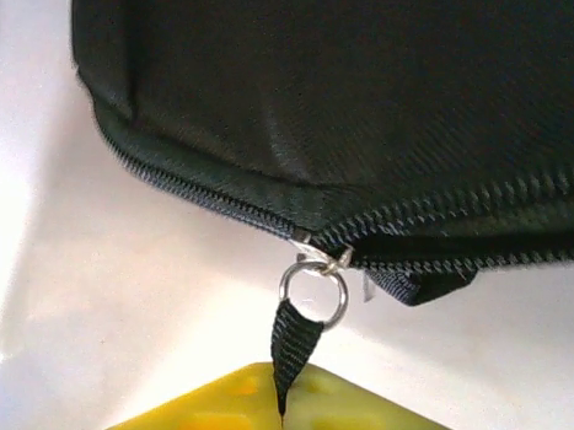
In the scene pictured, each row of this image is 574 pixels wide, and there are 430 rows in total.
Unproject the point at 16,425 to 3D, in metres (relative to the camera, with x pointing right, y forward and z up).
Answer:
(-0.183, 0.319, -0.143)

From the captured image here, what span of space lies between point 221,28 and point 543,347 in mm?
143

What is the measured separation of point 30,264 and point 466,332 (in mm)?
265

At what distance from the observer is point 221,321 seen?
0.217 meters

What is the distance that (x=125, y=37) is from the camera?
0.162 m

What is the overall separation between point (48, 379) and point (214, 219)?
0.173m

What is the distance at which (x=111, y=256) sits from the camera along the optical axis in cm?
25.8

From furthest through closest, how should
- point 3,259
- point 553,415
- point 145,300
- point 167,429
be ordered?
point 3,259 > point 145,300 > point 553,415 > point 167,429

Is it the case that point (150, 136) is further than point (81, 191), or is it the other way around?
point (81, 191)

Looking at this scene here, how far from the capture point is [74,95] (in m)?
0.271

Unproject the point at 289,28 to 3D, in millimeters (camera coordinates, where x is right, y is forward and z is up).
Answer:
(1, 150, 58)

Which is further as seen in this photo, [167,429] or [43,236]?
[43,236]

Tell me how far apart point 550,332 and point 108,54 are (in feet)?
0.547

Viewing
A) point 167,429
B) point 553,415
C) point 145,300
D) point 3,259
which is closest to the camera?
point 167,429

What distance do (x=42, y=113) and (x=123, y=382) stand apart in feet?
0.548

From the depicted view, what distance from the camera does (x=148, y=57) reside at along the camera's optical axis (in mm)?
160

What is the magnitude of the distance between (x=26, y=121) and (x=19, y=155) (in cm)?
2.3

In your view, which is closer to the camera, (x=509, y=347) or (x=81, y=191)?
(x=509, y=347)

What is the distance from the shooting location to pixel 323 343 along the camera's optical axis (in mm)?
189

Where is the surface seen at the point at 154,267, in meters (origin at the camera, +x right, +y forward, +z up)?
(-0.066, 0.240, -0.026)

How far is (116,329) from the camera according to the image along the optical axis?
258 mm

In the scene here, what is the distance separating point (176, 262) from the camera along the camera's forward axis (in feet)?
0.760

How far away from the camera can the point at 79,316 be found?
276mm
